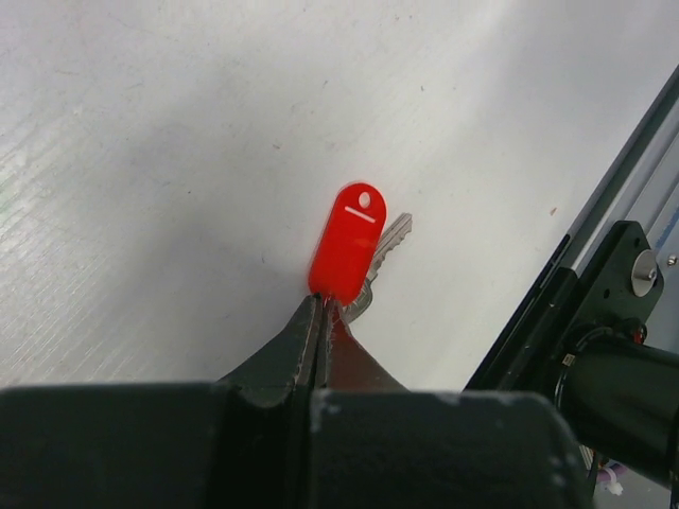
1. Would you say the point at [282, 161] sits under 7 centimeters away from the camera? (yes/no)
No.
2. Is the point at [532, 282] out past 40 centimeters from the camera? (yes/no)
No.
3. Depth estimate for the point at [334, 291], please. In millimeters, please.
The camera is 151 millimeters from the point at [334, 291].
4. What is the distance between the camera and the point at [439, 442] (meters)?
Somewhere near 0.031 meters.
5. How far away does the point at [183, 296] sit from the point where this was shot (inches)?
Roughly 5.2 inches from the viewpoint.
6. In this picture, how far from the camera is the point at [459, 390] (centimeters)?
Roughly 20.1 centimeters from the viewpoint.
